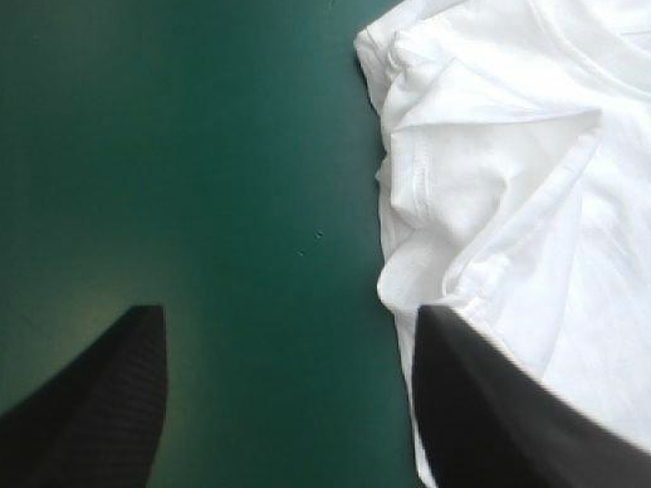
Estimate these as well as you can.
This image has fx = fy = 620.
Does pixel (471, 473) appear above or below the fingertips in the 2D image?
below
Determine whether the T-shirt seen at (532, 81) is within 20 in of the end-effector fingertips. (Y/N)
Y
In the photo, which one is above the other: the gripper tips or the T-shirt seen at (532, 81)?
the T-shirt seen at (532, 81)
